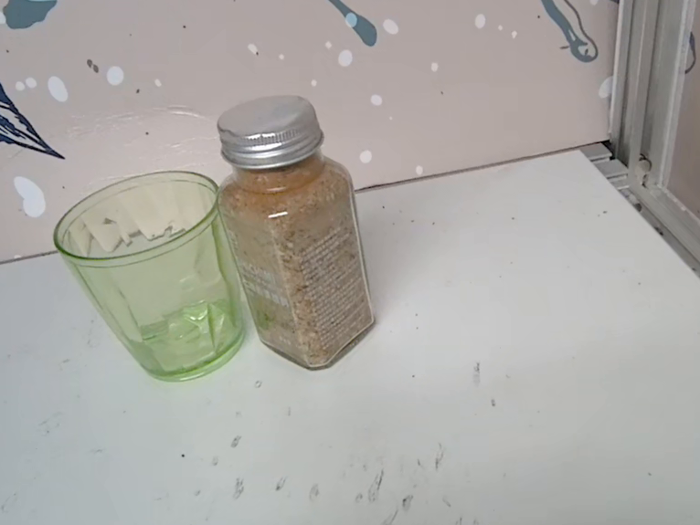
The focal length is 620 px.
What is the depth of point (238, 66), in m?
0.444
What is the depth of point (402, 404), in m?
0.291
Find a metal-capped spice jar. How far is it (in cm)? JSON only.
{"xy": [287, 204], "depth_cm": 26.1}
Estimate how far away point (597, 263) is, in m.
0.360
